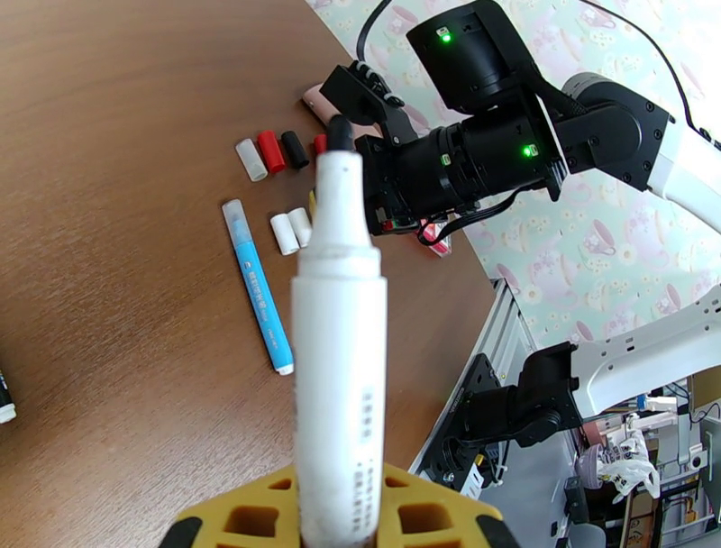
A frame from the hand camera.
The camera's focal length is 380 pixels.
Input: Am I to the right of the blue pen at [256, 284], meaning I should slide left?
Output: yes
Input: Tell me the distance from the viewpoint to the blue pen at [256, 284]. In cm, please.
Output: 26.7
